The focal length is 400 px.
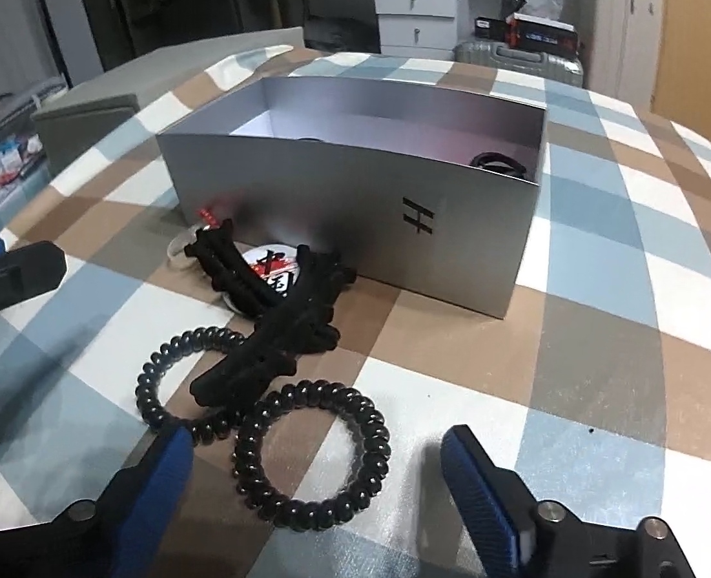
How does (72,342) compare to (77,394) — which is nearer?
(77,394)

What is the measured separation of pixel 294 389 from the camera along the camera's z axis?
0.136m

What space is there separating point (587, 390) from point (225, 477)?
139mm

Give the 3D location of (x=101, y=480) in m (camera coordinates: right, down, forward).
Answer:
(-0.095, 0.071, 0.115)

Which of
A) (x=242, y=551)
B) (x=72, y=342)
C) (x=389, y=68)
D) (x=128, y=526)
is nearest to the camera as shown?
(x=128, y=526)

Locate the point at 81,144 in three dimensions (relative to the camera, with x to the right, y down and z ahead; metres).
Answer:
(-0.423, -0.242, 0.491)

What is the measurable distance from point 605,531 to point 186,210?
0.780ft

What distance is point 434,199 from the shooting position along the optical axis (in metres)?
0.139

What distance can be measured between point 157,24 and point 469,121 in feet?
8.284

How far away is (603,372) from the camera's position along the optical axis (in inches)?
5.48

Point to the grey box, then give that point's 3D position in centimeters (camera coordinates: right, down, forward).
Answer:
(360, 210), at (0.2, -3.1, 15.8)

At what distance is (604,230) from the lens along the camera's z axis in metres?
0.206

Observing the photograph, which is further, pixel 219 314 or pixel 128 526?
pixel 219 314

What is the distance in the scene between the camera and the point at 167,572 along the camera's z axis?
0.303 ft

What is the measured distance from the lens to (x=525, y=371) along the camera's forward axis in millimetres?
143

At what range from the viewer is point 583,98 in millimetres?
406

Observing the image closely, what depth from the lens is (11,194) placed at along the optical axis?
579mm

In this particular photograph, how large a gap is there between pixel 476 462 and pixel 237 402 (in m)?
0.070

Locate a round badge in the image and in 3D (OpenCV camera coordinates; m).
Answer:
(273,272), at (-0.037, -0.008, 0.180)
